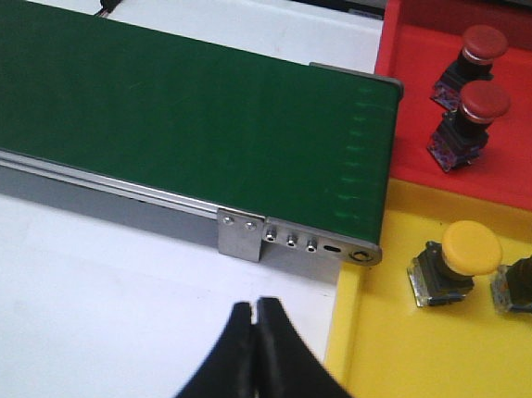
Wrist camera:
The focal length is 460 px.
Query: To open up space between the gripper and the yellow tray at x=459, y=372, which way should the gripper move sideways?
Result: Left.
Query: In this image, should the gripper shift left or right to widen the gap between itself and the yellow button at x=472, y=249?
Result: Left.
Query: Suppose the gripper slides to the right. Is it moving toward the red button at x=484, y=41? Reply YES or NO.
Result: YES.
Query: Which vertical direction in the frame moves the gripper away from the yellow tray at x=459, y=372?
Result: Up.
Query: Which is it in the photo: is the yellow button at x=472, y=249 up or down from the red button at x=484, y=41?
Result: Down.
